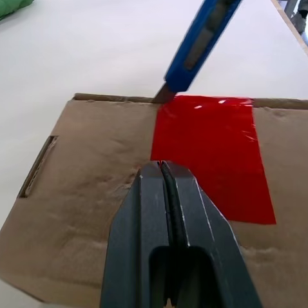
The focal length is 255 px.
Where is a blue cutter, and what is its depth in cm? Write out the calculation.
Location: (200, 44)
Endpoints: (182, 42), (206, 56)
Apparent span = sqrt((206 - 182)**2 + (56 - 42)**2) = 28 px
Real span ~ 1.3 cm
Distance from the camera = focal length * real span / apparent span = 255 * 1.3 / 28 = 11.8 cm
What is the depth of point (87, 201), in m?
0.10
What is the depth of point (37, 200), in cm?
10.8
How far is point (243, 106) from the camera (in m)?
0.13
